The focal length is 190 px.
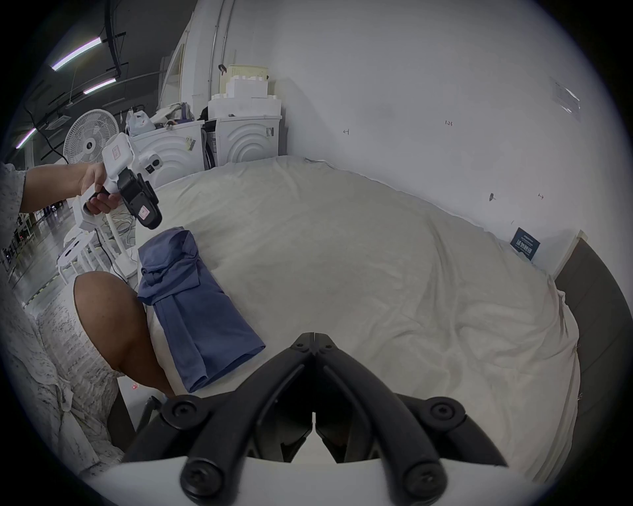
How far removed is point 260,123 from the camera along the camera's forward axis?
117.7cm

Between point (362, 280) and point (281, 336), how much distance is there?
0.196m

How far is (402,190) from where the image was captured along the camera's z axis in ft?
3.314

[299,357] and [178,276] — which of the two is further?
[178,276]

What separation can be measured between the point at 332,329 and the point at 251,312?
13.9 cm

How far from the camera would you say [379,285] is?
364mm

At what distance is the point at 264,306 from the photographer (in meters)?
0.307

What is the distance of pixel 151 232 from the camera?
1.479 ft

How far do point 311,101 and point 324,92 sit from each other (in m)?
0.151

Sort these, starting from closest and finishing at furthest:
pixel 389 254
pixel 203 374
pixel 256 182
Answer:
1. pixel 203 374
2. pixel 389 254
3. pixel 256 182

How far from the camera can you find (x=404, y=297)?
341mm

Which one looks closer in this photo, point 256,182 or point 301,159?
point 256,182

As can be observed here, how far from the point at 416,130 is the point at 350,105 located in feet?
1.568

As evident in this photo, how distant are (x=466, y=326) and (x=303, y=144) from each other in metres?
1.589

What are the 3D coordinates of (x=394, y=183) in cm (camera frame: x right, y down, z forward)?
(47.8, -42.3, 103.1)

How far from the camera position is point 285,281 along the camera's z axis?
35.6 centimetres

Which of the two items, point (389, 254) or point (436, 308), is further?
point (389, 254)

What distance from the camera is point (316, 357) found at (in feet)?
0.260

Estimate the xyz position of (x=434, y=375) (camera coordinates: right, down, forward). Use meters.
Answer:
(0.187, 0.194, 0.216)

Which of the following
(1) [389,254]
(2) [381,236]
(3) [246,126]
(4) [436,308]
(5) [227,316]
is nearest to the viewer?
(5) [227,316]

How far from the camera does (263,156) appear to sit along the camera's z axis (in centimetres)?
136.2

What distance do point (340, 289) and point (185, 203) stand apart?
674 millimetres

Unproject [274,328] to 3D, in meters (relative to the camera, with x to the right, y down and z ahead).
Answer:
(-0.066, 0.120, 0.278)
